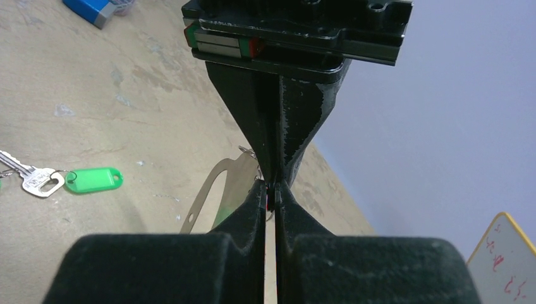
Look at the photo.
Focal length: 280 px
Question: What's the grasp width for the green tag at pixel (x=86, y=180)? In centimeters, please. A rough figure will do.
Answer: 2cm

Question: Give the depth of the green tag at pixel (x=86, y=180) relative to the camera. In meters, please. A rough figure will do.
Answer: 0.24m

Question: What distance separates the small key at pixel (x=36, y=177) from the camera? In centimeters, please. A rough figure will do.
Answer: 21cm

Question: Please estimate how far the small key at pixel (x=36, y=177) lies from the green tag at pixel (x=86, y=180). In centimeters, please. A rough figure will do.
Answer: 3cm

